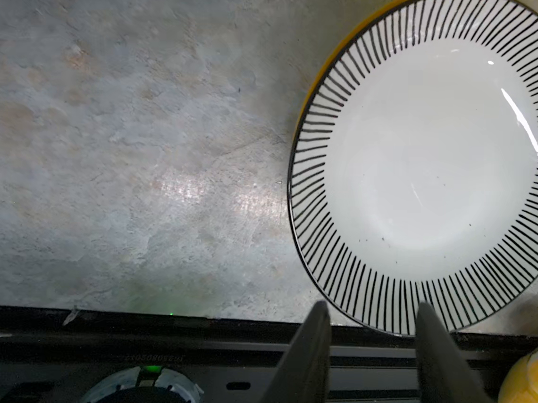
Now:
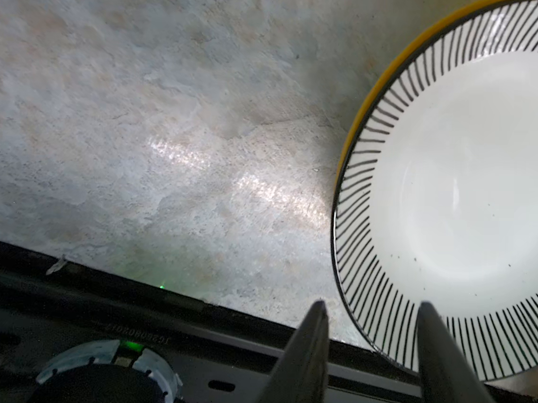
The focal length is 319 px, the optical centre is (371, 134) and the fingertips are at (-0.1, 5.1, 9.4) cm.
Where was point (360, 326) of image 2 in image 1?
[338, 305]
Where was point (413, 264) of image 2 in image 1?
[382, 243]
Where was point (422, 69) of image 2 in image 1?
[340, 79]
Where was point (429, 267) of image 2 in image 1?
[397, 243]
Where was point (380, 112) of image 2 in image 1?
[311, 124]
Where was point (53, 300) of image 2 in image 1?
[74, 346]
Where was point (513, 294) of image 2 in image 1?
[478, 248]
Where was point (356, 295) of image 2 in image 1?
[329, 280]
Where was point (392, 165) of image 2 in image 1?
[340, 164]
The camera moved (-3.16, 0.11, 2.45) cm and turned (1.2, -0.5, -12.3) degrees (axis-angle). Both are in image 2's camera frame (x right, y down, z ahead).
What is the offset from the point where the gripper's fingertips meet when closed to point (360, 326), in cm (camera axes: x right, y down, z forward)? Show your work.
Same point in image 1: (338, 305)
Lens distortion: small
With the camera's turn undone = (338, 305) rotated by (-1.2, 0.5, 12.3) degrees = (304, 303)
Shift in x = 304 − 360 = -56 px
Pixels from centre = 304 − 371 = -67 px
Depth = (focal length × move right − pixels from centre × move ahead) / shift = (319 × (-3.16) − (-67) × 2.45) / (-56) = (-1008.04 − (-164.15)) / (-56) = -843.89 / (-56) = 15.1 cm
Right of the camera ≈ -0.5 cm
Down from the camera ≈ 8.5 cm
Offset = (right, down, depth) − fingertips = (-0.5, 8.5, 15.1) − (-0.1, 5.1, 9.4) = (-0.4, 3.4, 5.7) cm
If I closed now, would that point be between the fingertips? no
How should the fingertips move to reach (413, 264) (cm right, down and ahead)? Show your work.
Same point in image 1: (382, 243)
Lens distortion: small
With the camera's turn undone = (382, 243) rotated by (-1.2, 0.5, 12.3) degrees = (360, 251)
Shift in x = 360 − 413 = -53 px
Pixels from centre = 360 − 371 = -11 px
Depth = (focal length × move right − pixels from centre × move ahead) / shift = (319 × (-3.16) − (-11) × 2.45) / (-53) = (-1008.04 − (-26.95)) / (-53) = -981.09 / (-53) = 18.5 cm
Right of the camera ≈ 2.4 cm
Down from the camera ≈ 7.0 cm
Offset = (right, down, depth) − fingertips = (2.4, 7.0, 18.5) − (-0.1, 5.1, 9.4) = (2.5, 1.9, 9.1) cm
If I closed now, would that point be between the fingertips? no
